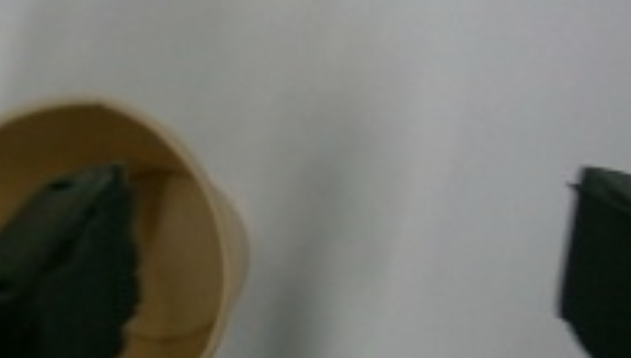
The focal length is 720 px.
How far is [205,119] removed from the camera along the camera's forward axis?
9.12 inches

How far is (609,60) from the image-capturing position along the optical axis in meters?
0.223

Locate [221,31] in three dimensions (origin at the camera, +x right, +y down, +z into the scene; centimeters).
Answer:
(-3.1, -4.8, 23.2)

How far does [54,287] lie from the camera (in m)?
0.075

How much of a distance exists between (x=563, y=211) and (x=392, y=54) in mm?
72

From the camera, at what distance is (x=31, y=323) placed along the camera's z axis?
6.9 cm

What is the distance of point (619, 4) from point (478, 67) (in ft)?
0.152

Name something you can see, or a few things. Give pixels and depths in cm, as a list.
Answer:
- cup [175, 251]: 22.9 cm

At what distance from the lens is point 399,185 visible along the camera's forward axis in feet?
0.742

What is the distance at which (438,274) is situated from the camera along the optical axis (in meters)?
0.224

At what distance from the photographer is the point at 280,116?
23.0cm

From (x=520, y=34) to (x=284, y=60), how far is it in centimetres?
7.4

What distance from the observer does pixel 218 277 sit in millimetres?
229

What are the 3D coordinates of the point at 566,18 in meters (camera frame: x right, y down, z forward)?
(0.077, -0.050, 0.225)
